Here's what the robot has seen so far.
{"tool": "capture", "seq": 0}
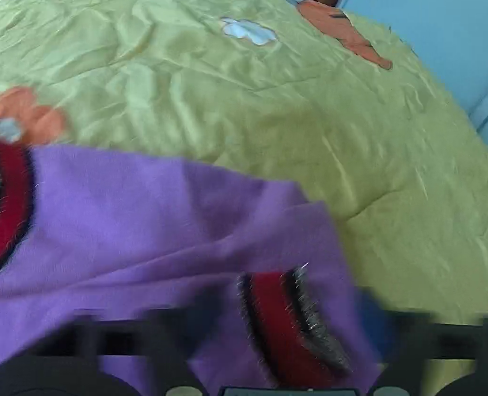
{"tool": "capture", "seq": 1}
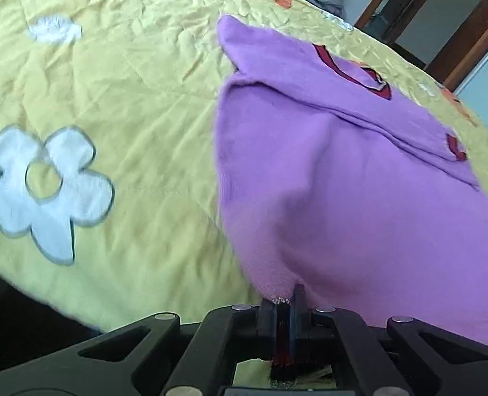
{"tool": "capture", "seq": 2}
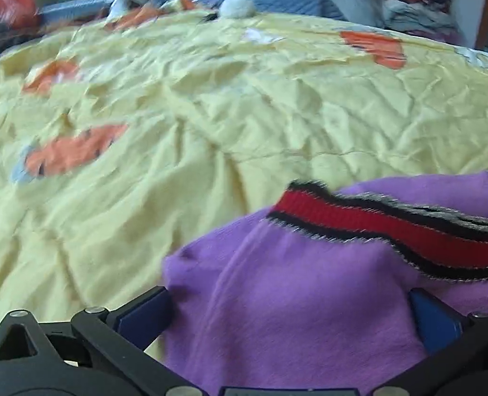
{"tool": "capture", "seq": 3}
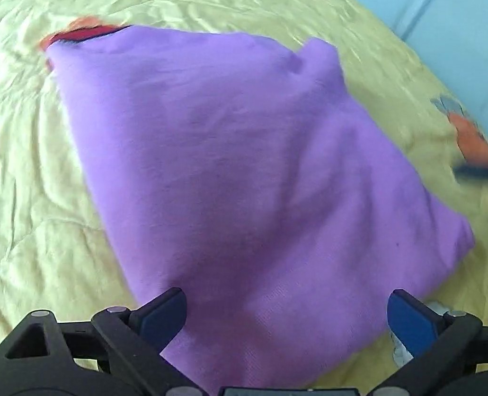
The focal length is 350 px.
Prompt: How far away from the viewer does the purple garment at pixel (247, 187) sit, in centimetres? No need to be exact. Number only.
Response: 20

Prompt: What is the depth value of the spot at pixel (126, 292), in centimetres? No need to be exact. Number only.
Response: 18

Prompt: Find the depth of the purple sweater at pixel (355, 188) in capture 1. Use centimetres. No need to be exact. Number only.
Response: 35

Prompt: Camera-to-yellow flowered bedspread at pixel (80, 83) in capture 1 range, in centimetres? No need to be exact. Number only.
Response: 29

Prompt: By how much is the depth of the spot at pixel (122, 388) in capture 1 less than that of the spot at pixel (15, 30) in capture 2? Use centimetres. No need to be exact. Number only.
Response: 85

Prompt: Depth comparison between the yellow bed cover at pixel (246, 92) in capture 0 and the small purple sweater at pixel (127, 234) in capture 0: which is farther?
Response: yellow bed cover

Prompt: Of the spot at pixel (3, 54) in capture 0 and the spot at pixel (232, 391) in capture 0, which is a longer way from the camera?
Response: spot at pixel (3, 54) in capture 0

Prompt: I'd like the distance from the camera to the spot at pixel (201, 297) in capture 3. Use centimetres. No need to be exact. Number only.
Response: 16

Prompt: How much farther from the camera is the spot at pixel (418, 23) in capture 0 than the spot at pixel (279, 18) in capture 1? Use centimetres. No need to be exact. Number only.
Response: 15

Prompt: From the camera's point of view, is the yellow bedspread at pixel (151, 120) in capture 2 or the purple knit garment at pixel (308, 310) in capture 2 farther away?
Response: yellow bedspread

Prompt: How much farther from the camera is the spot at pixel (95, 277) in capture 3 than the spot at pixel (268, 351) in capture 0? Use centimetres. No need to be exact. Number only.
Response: 4

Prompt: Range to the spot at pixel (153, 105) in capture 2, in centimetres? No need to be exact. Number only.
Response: 29

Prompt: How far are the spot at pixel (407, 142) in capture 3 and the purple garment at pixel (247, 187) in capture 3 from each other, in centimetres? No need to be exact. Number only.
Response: 22

